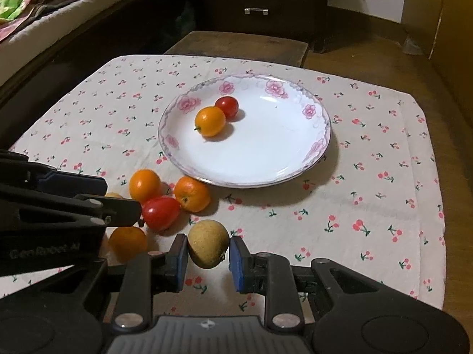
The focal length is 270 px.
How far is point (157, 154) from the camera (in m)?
0.31
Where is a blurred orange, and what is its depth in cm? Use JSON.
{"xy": [128, 244], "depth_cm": 21.2}
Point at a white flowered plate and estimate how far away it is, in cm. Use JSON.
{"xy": [323, 145], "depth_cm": 23.7}
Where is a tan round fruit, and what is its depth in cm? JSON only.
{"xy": [208, 244], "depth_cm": 13.5}
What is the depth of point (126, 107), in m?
0.38
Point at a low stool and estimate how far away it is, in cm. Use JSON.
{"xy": [237, 45], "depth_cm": 49.4}
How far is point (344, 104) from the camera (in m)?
0.32
